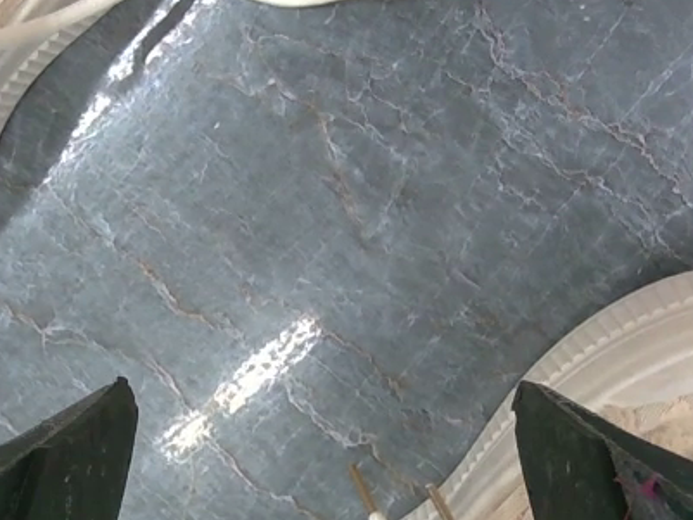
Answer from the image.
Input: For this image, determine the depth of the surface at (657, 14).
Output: Around 23.4cm
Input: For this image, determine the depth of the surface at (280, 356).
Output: Around 26.3cm
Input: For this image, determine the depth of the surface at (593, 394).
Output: Around 21.7cm
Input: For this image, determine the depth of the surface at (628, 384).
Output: Around 21.2cm
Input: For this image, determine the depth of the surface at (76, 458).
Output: Around 11.5cm
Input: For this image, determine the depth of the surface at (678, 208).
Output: Around 24.5cm
